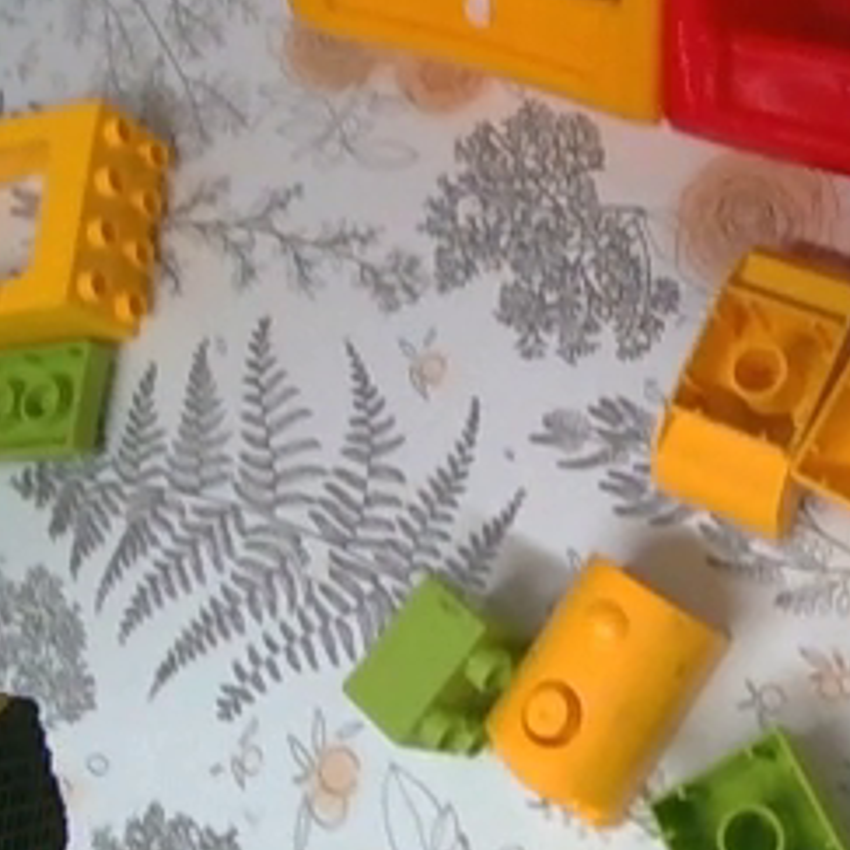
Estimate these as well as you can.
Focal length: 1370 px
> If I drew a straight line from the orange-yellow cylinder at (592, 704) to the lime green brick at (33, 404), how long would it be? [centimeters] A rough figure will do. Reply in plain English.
The 3D distance between the orange-yellow cylinder at (592, 704) and the lime green brick at (33, 404) comes to 20 cm.
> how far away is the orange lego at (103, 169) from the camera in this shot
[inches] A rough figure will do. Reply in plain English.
Seen from the camera, the orange lego at (103, 169) lies at a depth of 15 in.
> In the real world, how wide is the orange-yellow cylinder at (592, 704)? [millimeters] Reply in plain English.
The orange-yellow cylinder at (592, 704) is roughly 34 mm across.
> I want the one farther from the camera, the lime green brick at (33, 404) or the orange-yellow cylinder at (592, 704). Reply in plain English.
Checking the lime green brick at (33, 404) against the orange-yellow cylinder at (592, 704), the farther from the camera turns out to be the lime green brick.
